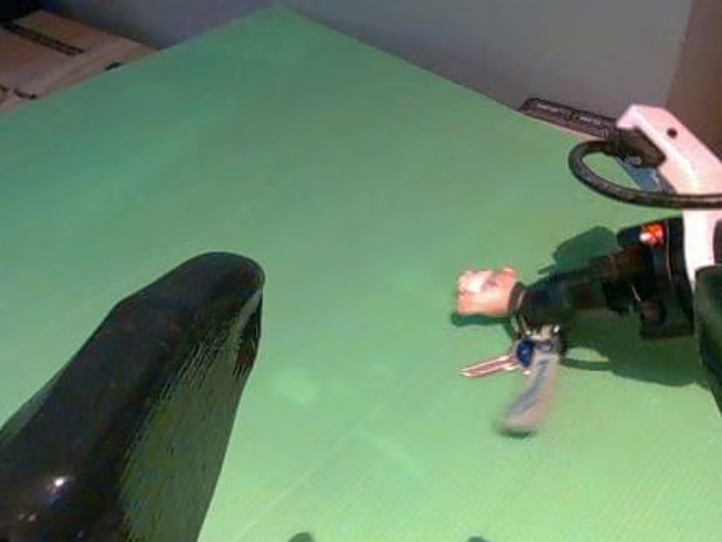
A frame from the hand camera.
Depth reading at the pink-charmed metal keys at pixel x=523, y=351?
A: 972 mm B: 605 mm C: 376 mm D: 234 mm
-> C
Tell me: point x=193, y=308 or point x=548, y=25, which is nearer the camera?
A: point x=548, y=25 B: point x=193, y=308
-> B
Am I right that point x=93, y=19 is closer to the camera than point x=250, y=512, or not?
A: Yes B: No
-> B
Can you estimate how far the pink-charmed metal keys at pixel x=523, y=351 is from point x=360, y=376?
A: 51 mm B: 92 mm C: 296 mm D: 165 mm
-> B
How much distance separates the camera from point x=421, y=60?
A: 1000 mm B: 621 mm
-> B
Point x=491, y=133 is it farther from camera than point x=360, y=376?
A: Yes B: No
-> A
